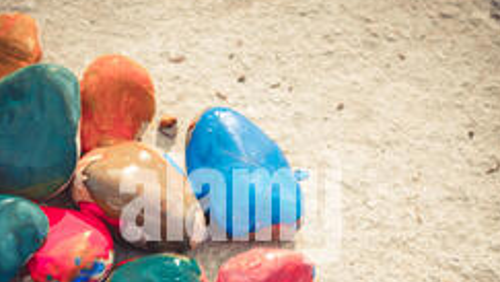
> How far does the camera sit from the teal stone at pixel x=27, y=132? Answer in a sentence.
I'd estimate 10.3 inches.
